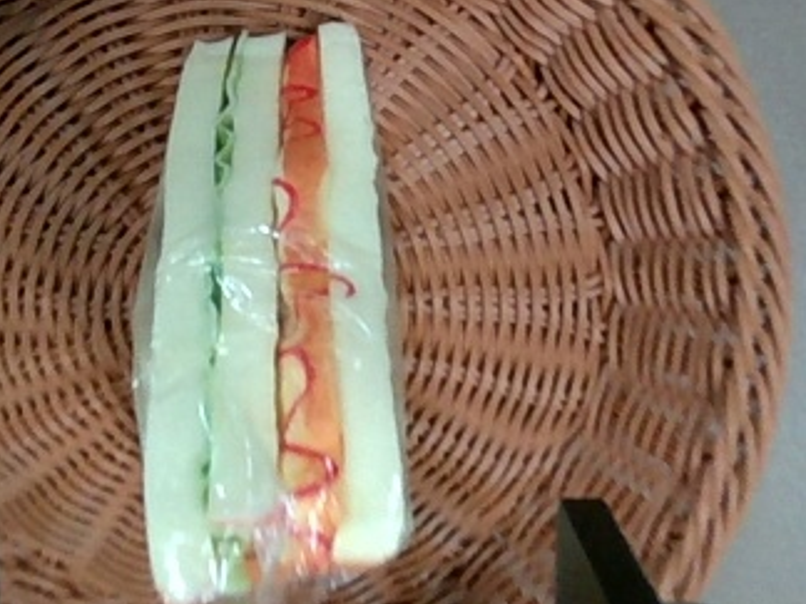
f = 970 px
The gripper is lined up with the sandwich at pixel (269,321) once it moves 15 millimetres to the left and 20 millimetres up.
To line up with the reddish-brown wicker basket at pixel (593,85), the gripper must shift right.
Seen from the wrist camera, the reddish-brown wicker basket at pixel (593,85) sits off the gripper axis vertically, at 65 millimetres up.
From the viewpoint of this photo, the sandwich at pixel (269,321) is 201 millimetres away.
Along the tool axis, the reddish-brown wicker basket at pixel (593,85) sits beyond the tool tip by 112 millimetres.
